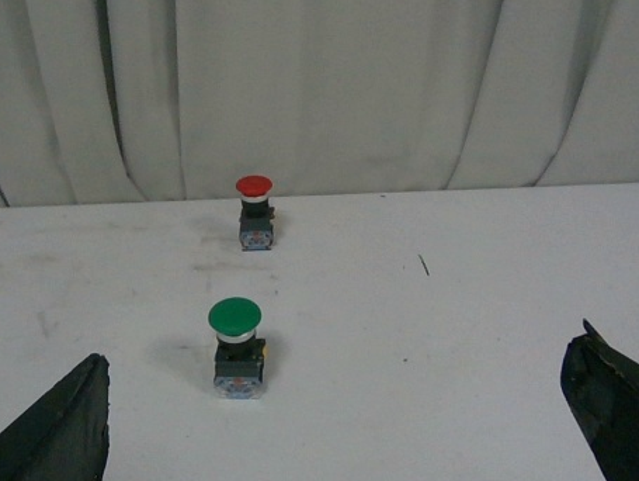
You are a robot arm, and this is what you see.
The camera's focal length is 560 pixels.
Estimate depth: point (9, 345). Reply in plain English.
Seen from the camera, point (9, 345) lies at a depth of 47.2 cm.

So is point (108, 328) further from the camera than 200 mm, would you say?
Yes.

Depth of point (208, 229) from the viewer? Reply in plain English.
Relative to the camera, point (208, 229) sits at a depth of 64.1 cm.

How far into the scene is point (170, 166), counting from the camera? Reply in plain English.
The range from the camera to point (170, 166) is 65.9 cm.

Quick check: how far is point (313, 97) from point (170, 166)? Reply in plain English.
The estimated distance from point (170, 166) to point (313, 97) is 18.9 cm.

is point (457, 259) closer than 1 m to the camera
Yes.

